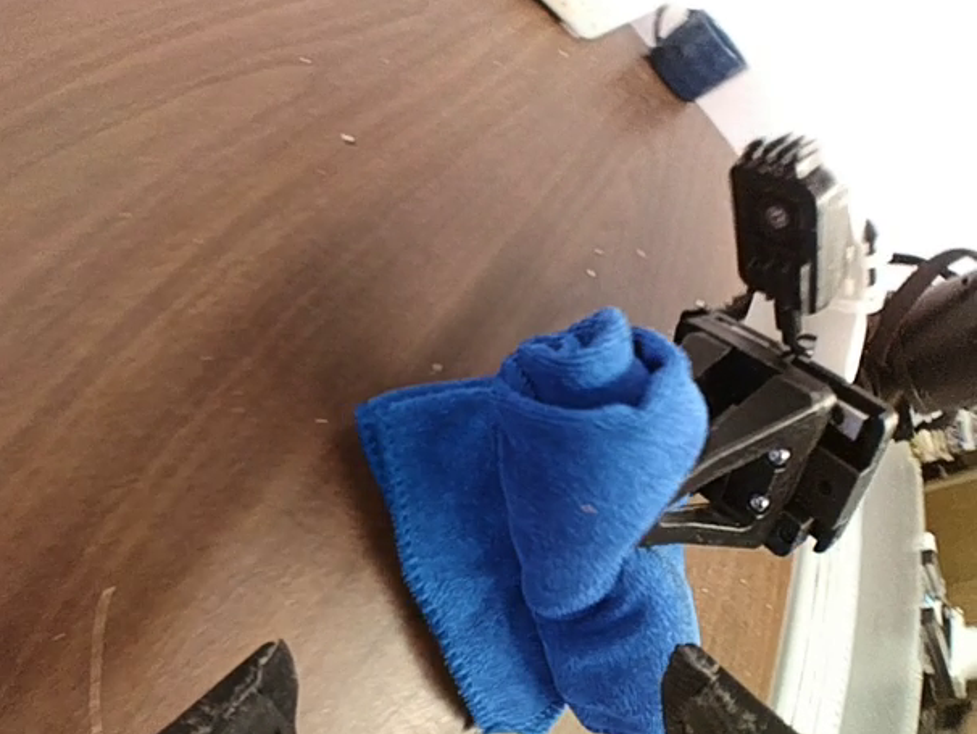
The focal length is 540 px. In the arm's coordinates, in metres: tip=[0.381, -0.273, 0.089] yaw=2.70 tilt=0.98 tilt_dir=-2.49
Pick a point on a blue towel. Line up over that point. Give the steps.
Blue towel: pixel (527, 478)
Where the gripper would land: (332, 649)
Offset right in the picture ≈ 0.022 m
Offset up in the picture ≈ 0.046 m
Picture right, in the arm's axes = (cos(yaw), sin(yaw)) = (cos(2.70), sin(2.70)) = (-0.904, 0.427)
Picture up, in the arm's axes = (-sin(yaw), cos(yaw)) = (-0.427, -0.904)
Move = offset right × picture right + offset up × picture up = 0.022 × (-0.904, 0.427) + 0.046 × (-0.427, -0.904) = (-0.040, -0.032) m
Goal = tip + move = (0.381, -0.273) + (-0.040, -0.032) = (0.341, -0.305) m
Distance to move = √((-0.040)² + (-0.032)²) = 0.051 m
Lined up before the move (within 0.02 m)? 0.051 ≥ 0.02, so no
